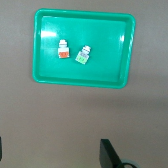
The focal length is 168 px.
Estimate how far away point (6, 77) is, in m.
0.630
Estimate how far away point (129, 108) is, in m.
0.637
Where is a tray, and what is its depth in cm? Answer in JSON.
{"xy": [107, 61], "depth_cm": 60.5}
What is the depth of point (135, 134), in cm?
65.8
